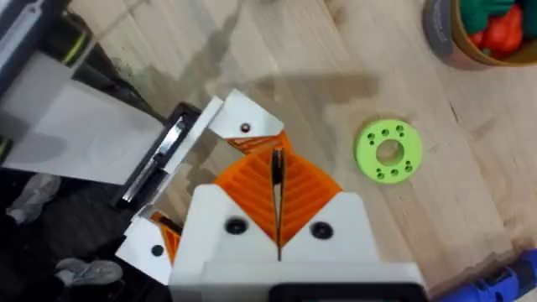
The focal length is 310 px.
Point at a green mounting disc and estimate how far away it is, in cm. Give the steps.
Position in the image: (388, 168)
Edge pixels: (354, 151), (422, 151)
Apparent size = 422 - 354 = 68 px
True size ~ 9.0 cm
Distance from the camera = focal length * true size / apparent size = 310 * 9.0 / 68 = 41.0 cm
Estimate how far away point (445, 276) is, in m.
0.47
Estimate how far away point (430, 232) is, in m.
0.45
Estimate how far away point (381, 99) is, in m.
0.42
